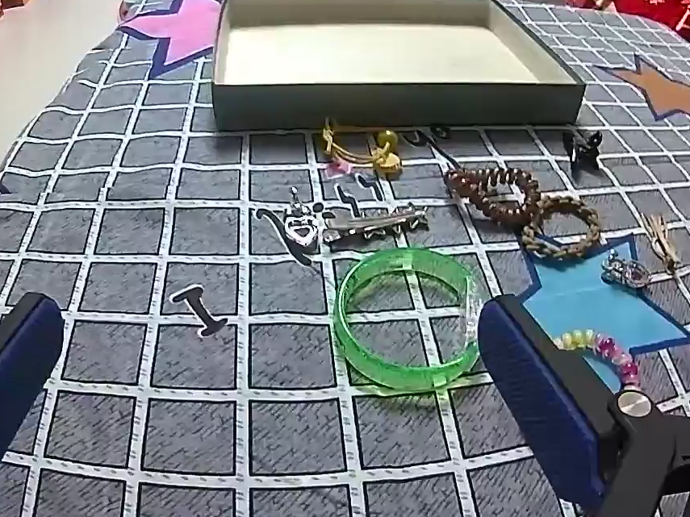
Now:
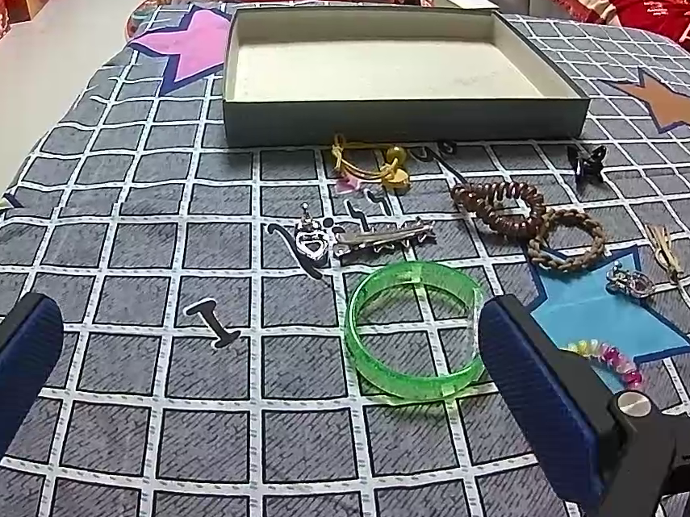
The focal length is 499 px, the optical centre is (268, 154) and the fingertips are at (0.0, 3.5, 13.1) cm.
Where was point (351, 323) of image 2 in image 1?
[341, 311]
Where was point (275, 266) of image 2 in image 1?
[264, 252]
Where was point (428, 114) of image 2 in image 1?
[421, 98]
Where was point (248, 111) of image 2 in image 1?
[237, 94]
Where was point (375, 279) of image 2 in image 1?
[366, 266]
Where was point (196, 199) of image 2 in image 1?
[184, 184]
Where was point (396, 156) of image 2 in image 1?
[388, 140]
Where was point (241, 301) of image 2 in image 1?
[229, 288]
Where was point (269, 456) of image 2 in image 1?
[256, 448]
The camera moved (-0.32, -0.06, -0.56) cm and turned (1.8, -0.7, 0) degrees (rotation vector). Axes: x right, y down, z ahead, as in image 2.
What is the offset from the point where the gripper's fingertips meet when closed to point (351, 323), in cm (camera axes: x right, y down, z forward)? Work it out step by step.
In image 1: (341, 311)
Lens distortion: small
Corrected for the turn = (341, 311) rotated by (-1.8, 0.7, 0) degrees = (348, 329)
Disparity in y = 329 − 323 = 6 px, too small to triangulate
Depth by eye ≈ 22.0 cm
Right of the camera ≈ 3.9 cm
Down from the camera ≈ 7.8 cm
Offset = (right, down, depth) − fingertips = (3.9, 7.8, 22.0) − (0.0, 3.5, 13.1) = (3.9, 4.3, 8.9) cm
Is that point where the fingertips would close? no
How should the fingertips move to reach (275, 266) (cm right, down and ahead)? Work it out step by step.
In image 1: (264, 252)
Lens distortion: small
Corrected for the turn = (264, 252) rotated by (-1.8, 0.7, 0) degrees = (270, 268)
Disparity in x = 270 − 275 = -5 px, too small to triangulate
Depth by eye ≈ 26.3 cm
Right of the camera = (x − centre x) × depth ÷ focal length = (275 − 268) × 26.3 ÷ 499 = 0.4 cm
Down from the camera = (y − centre y) × depth ÷ focal length = (266 − 154) × 26.3 ÷ 499 = 5.9 cm
Offset = (right, down, depth) − fingertips = (0.4, 5.9, 26.3) − (0.0, 3.5, 13.1) = (0.4, 2.4, 13.2) cm
Is that point where the fingertips would close? no
